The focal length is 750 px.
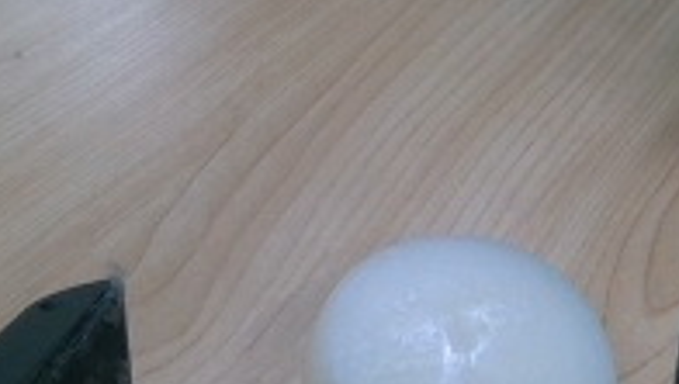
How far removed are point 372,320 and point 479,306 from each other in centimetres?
2.2

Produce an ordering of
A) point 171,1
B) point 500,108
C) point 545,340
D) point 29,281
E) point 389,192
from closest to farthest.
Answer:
1. point 545,340
2. point 29,281
3. point 389,192
4. point 500,108
5. point 171,1

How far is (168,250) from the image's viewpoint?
0.210 metres

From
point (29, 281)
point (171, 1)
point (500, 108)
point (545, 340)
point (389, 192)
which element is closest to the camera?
point (545, 340)

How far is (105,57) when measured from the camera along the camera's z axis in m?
0.260

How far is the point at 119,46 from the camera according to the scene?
26.4cm

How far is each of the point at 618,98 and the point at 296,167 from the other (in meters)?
0.108

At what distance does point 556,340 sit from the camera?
0.151m

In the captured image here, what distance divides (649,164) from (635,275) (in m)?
0.042

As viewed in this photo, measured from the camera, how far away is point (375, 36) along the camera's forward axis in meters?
0.269

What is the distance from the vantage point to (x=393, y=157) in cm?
23.3

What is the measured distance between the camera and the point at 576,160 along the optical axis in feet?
0.764

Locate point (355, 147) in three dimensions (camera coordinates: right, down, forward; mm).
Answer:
(5, -13, 235)

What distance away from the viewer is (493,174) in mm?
229

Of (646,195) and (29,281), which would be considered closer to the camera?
(29,281)

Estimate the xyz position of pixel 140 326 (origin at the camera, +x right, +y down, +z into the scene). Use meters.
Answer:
(-0.052, 0.036, 0.194)

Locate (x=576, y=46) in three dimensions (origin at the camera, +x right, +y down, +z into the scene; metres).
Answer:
(0.081, -0.049, 0.267)

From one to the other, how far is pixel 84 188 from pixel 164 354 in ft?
0.206

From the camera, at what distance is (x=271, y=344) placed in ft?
0.628

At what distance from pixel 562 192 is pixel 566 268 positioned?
2.7 centimetres

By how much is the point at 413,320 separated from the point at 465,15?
154 millimetres

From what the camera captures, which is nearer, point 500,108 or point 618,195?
point 618,195

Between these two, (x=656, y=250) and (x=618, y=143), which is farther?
(x=618, y=143)
